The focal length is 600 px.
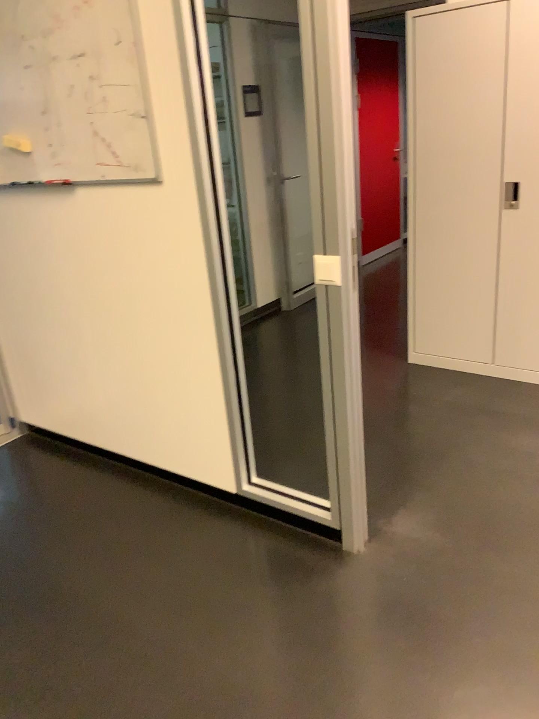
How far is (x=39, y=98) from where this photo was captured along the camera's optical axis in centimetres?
224

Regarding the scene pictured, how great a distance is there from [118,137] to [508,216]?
2.02m

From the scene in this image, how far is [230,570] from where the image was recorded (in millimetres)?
2074

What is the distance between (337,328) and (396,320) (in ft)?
8.99

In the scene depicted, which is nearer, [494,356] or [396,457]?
[396,457]

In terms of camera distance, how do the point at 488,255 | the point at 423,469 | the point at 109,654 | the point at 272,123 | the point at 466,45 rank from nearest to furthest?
the point at 109,654 < the point at 423,469 < the point at 466,45 < the point at 488,255 < the point at 272,123

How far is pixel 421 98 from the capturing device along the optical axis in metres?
3.07

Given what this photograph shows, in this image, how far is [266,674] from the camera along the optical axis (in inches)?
65.6

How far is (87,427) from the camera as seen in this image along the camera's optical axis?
285 cm

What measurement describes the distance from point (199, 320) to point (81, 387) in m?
0.91

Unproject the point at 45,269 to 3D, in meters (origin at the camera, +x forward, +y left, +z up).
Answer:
(2.68, 1.00, 0.37)

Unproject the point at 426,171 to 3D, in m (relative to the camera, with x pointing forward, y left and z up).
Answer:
(3.19, -0.84, 0.96)

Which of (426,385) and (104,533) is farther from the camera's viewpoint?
(426,385)

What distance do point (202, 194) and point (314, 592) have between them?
1361 millimetres

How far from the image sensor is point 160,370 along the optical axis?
7.81 ft

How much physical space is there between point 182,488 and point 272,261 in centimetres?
272

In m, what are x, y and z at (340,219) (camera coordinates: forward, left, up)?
(1.72, -0.20, 0.38)

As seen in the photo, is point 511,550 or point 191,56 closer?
point 191,56

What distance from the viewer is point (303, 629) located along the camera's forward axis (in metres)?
1.80

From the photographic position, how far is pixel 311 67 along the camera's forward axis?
163 cm

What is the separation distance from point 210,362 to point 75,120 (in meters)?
0.99

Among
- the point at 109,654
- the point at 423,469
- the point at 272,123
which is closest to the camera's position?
the point at 109,654

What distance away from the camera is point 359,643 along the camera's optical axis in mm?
1734
